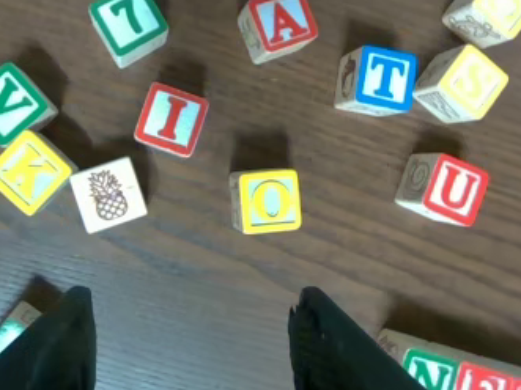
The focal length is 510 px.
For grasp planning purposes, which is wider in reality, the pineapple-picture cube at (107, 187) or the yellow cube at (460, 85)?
yellow cube
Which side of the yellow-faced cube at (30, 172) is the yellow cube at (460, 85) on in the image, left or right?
right
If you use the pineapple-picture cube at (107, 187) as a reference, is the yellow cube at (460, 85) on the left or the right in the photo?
right
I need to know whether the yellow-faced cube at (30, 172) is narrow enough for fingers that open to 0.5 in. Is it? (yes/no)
no
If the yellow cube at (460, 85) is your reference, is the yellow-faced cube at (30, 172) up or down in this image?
down
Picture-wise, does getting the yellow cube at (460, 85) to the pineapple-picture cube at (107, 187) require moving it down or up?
down
